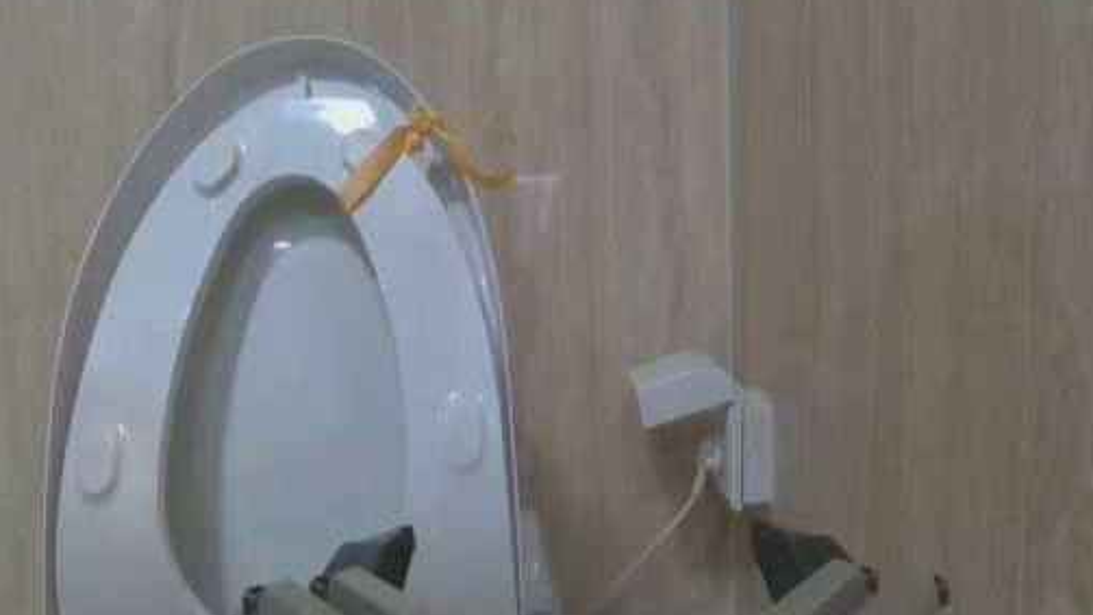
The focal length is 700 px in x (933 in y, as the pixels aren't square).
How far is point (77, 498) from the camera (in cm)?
55.3
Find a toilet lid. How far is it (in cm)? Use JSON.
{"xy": [283, 385], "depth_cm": 63.3}
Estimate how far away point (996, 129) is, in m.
0.436
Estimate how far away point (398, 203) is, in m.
0.606
